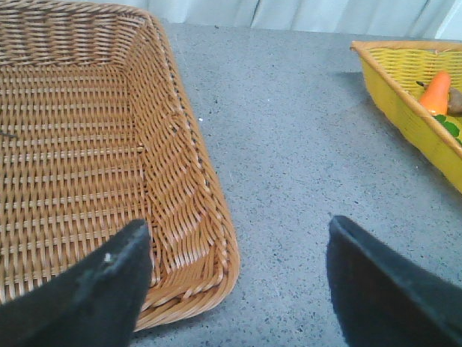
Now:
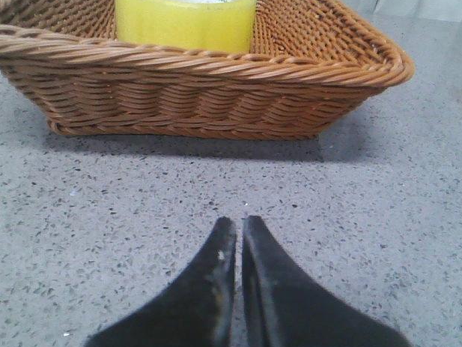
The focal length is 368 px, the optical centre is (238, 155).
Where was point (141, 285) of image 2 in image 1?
out of view
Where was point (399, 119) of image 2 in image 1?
[245, 228]
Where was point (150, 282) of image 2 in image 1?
out of view
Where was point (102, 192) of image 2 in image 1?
out of view
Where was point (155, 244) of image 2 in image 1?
out of view
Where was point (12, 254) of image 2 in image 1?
out of view
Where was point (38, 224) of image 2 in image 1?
out of view
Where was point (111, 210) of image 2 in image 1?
out of view
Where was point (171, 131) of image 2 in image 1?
out of view
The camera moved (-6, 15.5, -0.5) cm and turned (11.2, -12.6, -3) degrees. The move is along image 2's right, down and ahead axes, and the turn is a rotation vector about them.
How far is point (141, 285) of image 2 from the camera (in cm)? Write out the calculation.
Same point in image 1: out of view, so can't triangulate
Depth ≈ 14.8 cm
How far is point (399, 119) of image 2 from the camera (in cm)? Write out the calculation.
Same point in image 1: (245, 228)
Lens distortion: small
Corrected for the turn = (245, 228) rotated by (-11.2, 12.6, 3) degrees = (325, 313)
Parallax in y = 313 - 119 = 194 px
Pixels from centre = 313 - 155 = 158 px
Depth = (focal length * move down - pixels from centre * move ahead) / parallax = (368 * 15.5 - 158 * (-0.5)) / 194 = (5704 - (-79)) / 194 = 5783 / 194 = 29.8 cm
